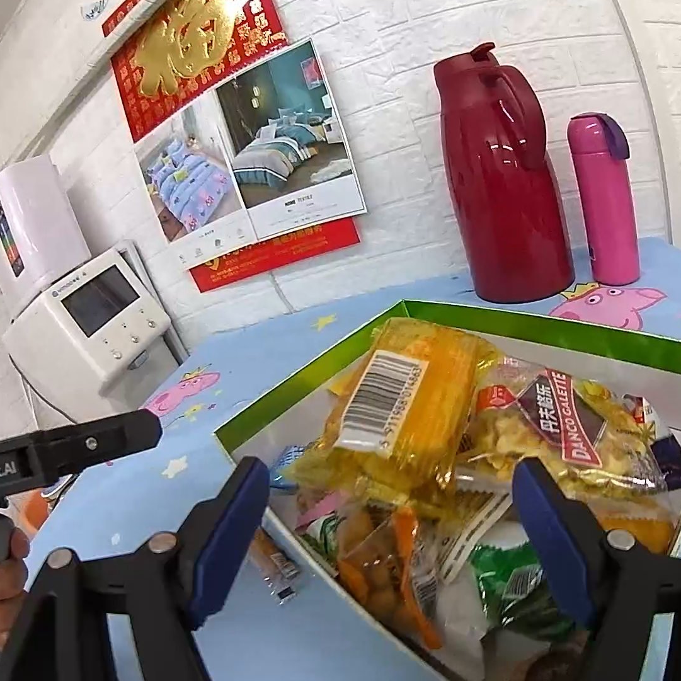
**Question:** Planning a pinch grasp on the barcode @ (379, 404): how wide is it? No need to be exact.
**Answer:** 2 centimeters.

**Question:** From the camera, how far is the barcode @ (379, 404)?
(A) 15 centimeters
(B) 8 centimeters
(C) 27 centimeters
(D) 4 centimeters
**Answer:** A

